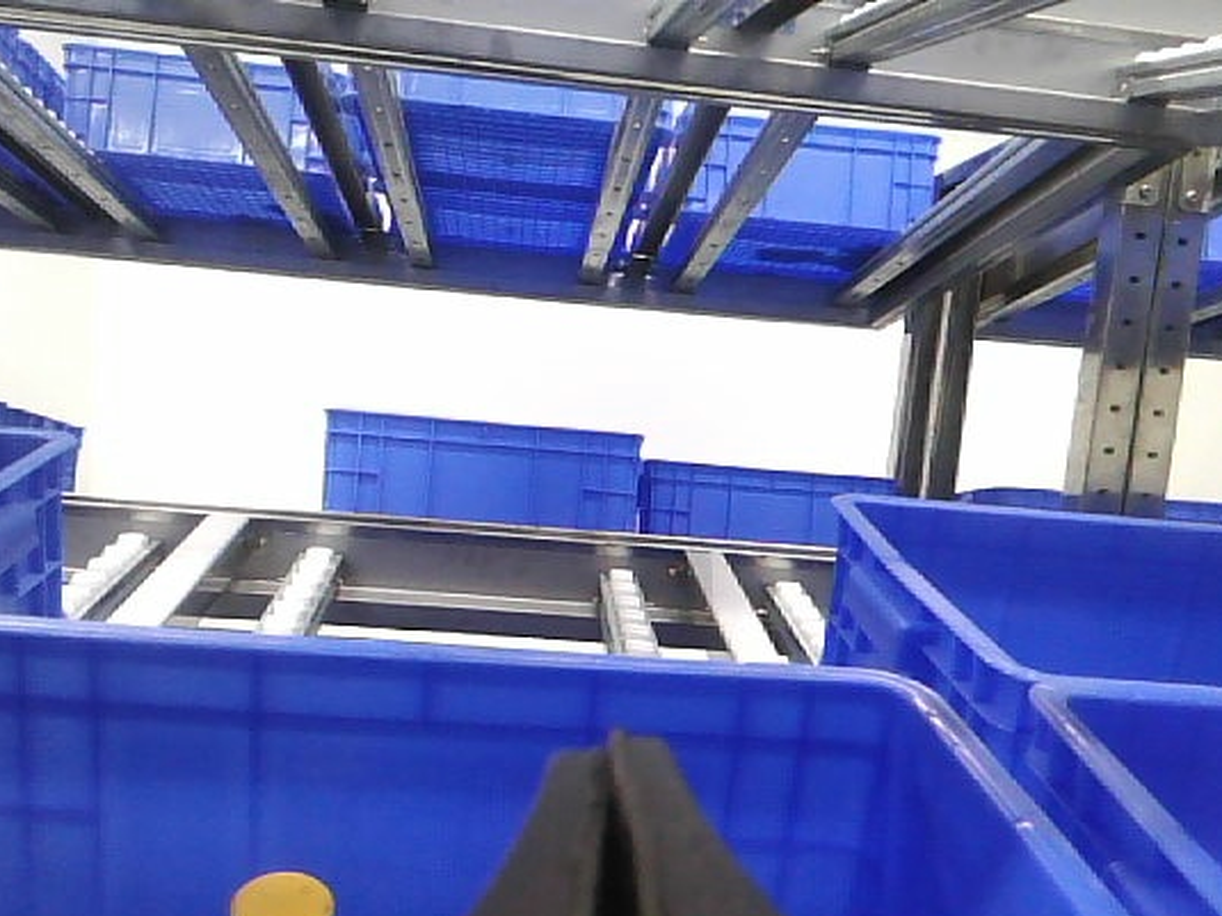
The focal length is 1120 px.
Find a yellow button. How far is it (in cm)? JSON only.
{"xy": [282, 912], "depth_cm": 41.1}
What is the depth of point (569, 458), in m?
1.224
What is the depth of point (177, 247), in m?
1.468
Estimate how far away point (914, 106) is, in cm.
86.9
